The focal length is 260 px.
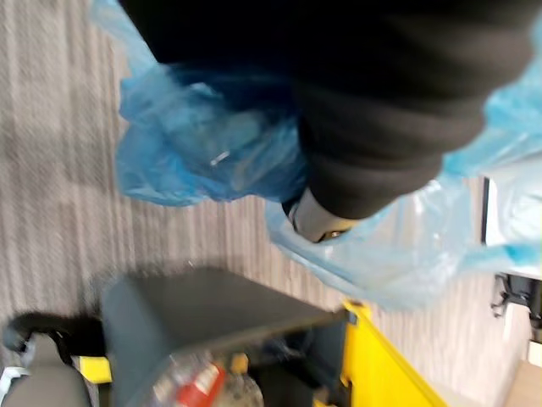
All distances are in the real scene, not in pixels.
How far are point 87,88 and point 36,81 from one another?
7.6 cm

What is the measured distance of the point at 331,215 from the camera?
83 millimetres

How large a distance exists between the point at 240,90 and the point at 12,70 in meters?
0.61

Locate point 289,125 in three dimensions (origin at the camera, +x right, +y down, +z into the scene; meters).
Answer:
(0.002, -0.023, 0.068)

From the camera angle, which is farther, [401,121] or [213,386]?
[213,386]

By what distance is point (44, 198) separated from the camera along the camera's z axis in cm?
46.0

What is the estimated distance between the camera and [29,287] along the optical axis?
17.88 inches

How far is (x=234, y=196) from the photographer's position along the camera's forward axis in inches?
3.46

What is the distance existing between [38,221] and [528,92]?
64.4 cm

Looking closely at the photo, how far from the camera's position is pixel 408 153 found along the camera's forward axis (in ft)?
0.17

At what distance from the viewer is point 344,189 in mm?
66

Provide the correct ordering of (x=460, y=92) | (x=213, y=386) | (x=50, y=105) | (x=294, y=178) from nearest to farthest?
(x=460, y=92), (x=294, y=178), (x=213, y=386), (x=50, y=105)

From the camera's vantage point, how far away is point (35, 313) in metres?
0.46

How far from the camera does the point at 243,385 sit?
0.43 m

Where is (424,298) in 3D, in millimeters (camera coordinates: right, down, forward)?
(77, 47, 137)

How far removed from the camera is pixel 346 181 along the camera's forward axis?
2.48 inches

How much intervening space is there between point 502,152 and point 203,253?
626 mm

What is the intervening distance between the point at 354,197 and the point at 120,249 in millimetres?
594

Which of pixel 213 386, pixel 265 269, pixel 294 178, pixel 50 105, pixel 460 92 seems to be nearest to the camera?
pixel 460 92

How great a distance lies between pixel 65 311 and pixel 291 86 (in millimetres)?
639

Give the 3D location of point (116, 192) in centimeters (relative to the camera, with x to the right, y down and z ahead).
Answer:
(-33.9, -3.6, 52.6)

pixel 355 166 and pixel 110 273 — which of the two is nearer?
pixel 355 166

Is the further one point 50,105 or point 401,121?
point 50,105
